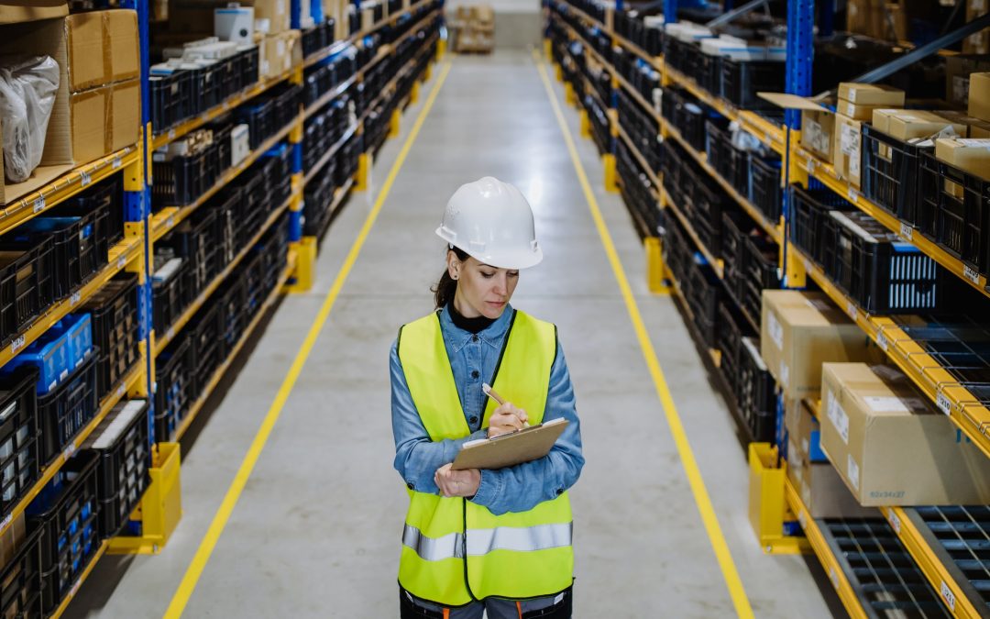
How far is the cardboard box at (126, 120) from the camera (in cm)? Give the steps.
Edge pixels: (124, 81), (124, 148)
Real span ≈ 27.5 cm
Apparent span = 148 - 81 = 67 px
Focal length ≈ 1130 px
Distance = focal length * real span / apparent span = 1130 * 27.5 / 67 = 463.8 cm
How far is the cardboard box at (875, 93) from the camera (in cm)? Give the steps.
Edge pixels: (837, 91), (905, 99)
Real span ≈ 26.5 cm
Apparent span = sqrt((905 - 837)^2 + (99 - 91)^2) = 68 px
Distance = focal length * real span / apparent span = 1130 * 26.5 / 68 = 440.4 cm
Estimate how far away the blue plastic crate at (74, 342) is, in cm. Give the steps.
Edge pixels: (71, 314), (71, 372)
Real span ≈ 22.6 cm
Apparent span = 372 - 314 = 58 px
Distance = focal length * real span / apparent span = 1130 * 22.6 / 58 = 440.3 cm
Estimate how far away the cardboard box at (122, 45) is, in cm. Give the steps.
Edge pixels: (122, 9), (123, 80)
Real span ≈ 29.2 cm
Apparent span = sqrt((123 - 122)^2 + (80 - 9)^2) = 71 px
Distance = focal length * real span / apparent span = 1130 * 29.2 / 71 = 464.7 cm
